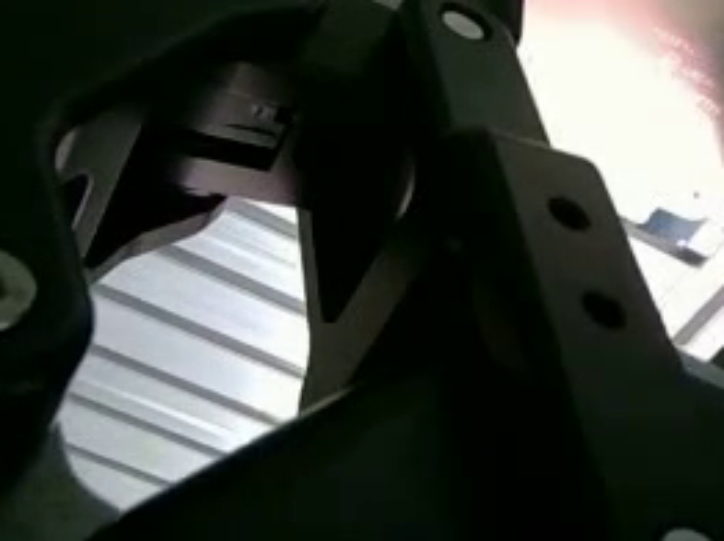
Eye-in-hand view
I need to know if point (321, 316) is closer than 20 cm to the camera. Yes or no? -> yes
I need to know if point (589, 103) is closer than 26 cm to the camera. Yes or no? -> yes
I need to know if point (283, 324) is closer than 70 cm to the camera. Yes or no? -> yes
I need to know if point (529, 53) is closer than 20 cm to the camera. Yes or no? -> yes
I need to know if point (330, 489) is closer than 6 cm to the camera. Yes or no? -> no
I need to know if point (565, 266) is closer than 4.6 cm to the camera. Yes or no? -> no
